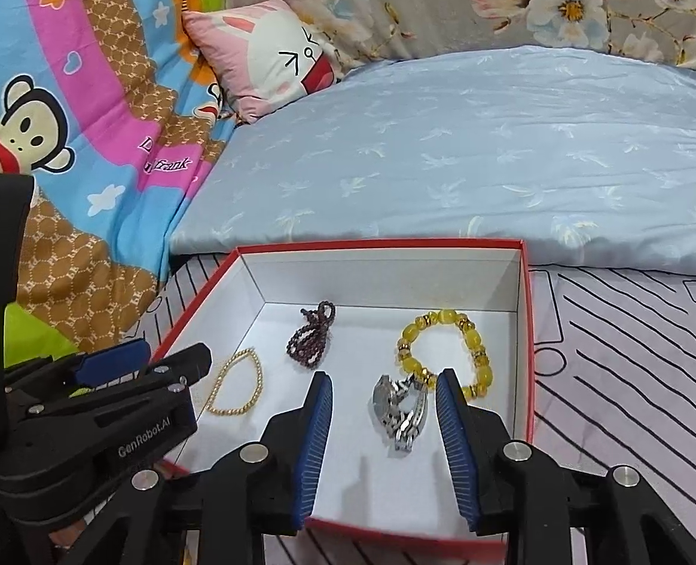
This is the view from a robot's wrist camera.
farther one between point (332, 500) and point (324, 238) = point (324, 238)
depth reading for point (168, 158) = 55.5 centimeters
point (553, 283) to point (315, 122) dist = 51.8 centimeters
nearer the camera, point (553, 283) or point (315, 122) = point (553, 283)
